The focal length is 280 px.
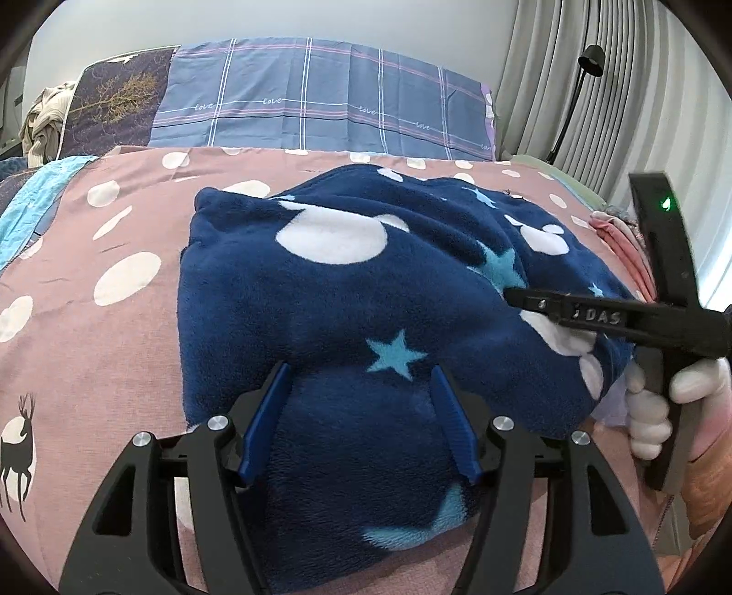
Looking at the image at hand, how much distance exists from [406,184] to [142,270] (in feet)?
0.831

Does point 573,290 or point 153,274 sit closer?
point 153,274

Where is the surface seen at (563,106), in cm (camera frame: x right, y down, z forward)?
(103.3, -98.8, 91.6)

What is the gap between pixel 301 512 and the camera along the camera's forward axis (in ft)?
0.234

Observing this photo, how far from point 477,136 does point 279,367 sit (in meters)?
1.397

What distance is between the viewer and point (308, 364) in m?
0.109

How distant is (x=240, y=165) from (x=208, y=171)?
99mm

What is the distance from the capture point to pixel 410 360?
0.119m

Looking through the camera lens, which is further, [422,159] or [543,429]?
[422,159]

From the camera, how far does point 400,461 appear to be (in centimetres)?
8.7

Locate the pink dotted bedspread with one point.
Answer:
(92, 330)

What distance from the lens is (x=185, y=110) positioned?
0.660 m

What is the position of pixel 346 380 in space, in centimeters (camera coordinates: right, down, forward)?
(-0.7, 3.2, 10.8)

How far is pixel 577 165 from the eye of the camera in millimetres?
949

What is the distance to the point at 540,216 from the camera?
12.14 inches

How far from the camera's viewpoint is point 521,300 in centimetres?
17.9

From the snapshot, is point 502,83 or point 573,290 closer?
point 573,290

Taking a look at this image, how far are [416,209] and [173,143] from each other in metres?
0.899
